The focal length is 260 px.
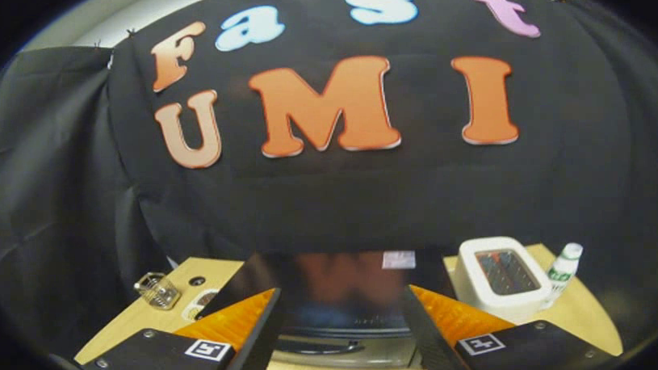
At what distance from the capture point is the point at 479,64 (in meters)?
0.585

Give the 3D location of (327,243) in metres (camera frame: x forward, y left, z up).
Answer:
(0.828, 0.006, -0.214)

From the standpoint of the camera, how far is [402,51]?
62.3 cm

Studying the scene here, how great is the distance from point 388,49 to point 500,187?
555mm

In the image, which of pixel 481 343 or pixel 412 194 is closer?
pixel 481 343

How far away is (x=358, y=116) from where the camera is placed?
27.66 inches

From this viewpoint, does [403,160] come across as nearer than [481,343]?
No

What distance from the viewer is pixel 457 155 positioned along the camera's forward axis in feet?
2.208

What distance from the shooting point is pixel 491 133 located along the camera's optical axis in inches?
25.08

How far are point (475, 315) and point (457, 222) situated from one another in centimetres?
70.4

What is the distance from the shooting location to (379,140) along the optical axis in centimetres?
70.9

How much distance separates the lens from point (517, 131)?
0.610 m

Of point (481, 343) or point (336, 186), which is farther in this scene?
point (336, 186)

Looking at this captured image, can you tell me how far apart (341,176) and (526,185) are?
1.897 feet

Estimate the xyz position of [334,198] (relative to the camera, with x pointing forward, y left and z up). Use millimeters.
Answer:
(783, -17, -45)

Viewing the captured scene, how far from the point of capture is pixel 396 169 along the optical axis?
2.363ft

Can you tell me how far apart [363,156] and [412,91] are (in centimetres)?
25.0

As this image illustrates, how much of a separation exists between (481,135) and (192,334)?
77.8 centimetres

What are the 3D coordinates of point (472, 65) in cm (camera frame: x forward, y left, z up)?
(59.1, -39.4, 39.5)

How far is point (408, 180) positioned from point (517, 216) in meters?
0.386

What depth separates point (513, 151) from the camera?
63.2 centimetres
